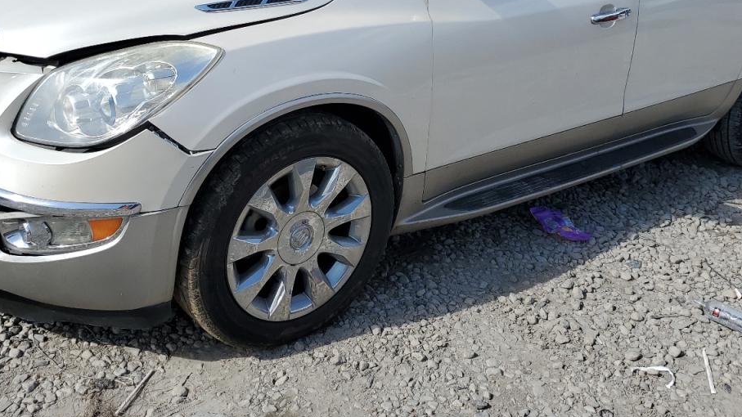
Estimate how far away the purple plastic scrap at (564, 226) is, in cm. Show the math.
Opposite edges: (529, 210), (591, 237)
Actual span ~ 32.9 cm
Span in pixels = sqrt((591 - 529)**2 + (237 - 210)**2) = 68 px
Focal length ~ 890 px
Distance = focal length * actual span / span in pixels = 890 * 32.9 / 68 = 430.6 cm
